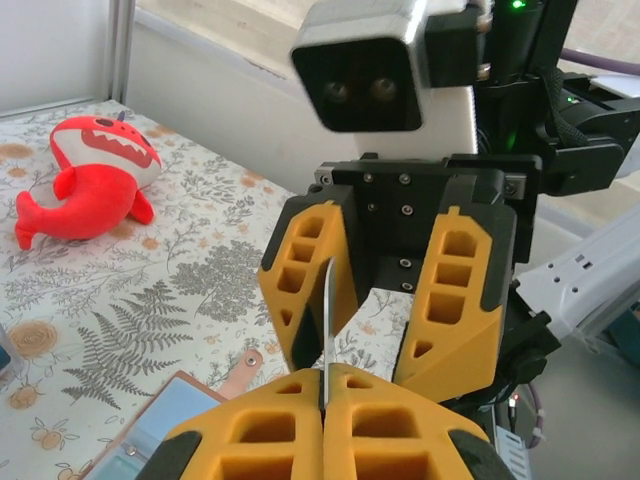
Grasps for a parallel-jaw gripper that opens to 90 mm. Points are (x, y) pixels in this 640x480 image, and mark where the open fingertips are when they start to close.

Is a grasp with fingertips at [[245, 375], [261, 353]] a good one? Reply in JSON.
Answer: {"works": true}

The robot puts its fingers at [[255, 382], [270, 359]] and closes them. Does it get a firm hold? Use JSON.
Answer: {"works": false, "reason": "slips"}

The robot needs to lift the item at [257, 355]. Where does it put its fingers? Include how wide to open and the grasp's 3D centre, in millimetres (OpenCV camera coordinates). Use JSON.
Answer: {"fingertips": [[234, 342], [268, 379]], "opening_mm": 54, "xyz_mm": [-67, 125, 409]}

